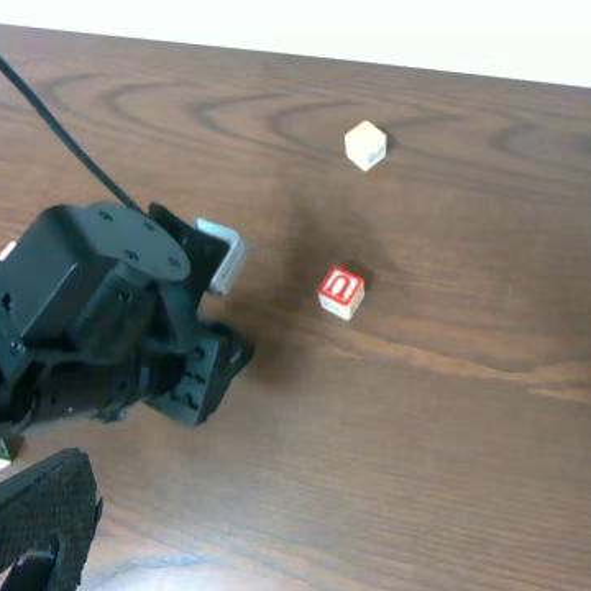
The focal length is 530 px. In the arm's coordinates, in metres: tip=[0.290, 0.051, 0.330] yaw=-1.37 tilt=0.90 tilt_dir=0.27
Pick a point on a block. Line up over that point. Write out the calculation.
Block: pixel (342, 289)
Where the gripper would land: (383, 546)
Gap right in the picture: about -0.031 m
Gap up in the picture: about 0.198 m
Picture right, in the arm's axes = (cos(yaw), sin(yaw)) = (cos(-1.37), sin(-1.37)) = (0.199, -0.980)
Picture up, in the arm's axes = (-sin(yaw), cos(yaw)) = (0.980, 0.199)
Move = gap right * picture right + gap up * picture up = -0.031 * (0.199, -0.980) + 0.198 * (0.980, 0.199) = (0.188, 0.070) m
Target = tip + move = (0.290, 0.051) + (0.188, 0.070) = (0.478, 0.121) m
Distance to move = sqrt(0.188^2 + 0.070^2) = 0.201 m
Lined up before moving (within 0.02 m)? 0.201 >= 0.02, so no
